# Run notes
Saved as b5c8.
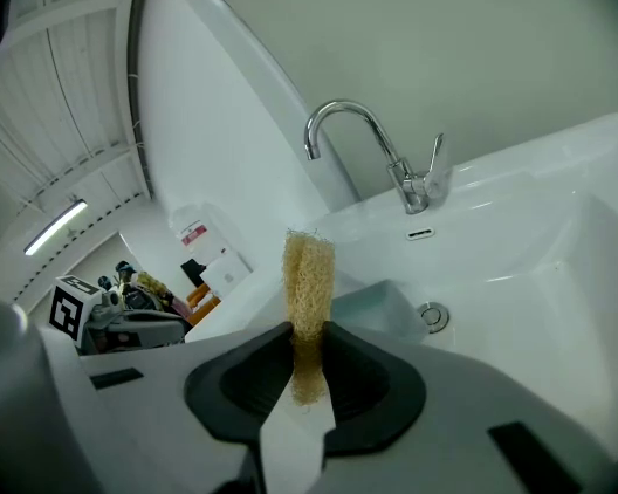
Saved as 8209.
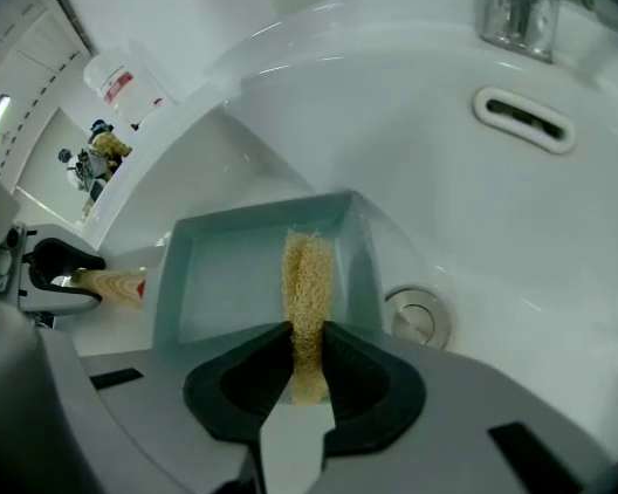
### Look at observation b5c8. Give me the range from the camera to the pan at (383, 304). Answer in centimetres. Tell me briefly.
Approximately 36.5 centimetres.

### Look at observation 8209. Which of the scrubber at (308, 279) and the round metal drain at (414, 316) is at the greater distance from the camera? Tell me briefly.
the round metal drain

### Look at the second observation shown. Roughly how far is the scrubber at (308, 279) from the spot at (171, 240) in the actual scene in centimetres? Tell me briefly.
About 16.4 centimetres, straight-line.

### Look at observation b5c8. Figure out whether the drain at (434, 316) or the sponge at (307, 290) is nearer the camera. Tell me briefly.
It looks like the sponge is nearer.

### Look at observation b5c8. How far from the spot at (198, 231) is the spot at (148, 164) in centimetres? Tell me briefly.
About 231.0 centimetres apart.

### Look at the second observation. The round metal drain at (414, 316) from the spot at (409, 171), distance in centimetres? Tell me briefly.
It comes to 11.5 centimetres.

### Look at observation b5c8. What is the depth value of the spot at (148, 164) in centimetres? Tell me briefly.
Its depth is about 208.8 centimetres.

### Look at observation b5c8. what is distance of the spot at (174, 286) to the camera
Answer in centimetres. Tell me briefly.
It's 333.7 centimetres away.

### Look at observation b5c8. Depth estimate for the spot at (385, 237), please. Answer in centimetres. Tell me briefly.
It's roughly 35.0 centimetres from the lens.

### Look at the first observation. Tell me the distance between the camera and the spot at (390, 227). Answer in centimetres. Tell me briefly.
Depth: 34.8 centimetres.

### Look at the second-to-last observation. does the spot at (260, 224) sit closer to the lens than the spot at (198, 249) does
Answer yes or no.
yes

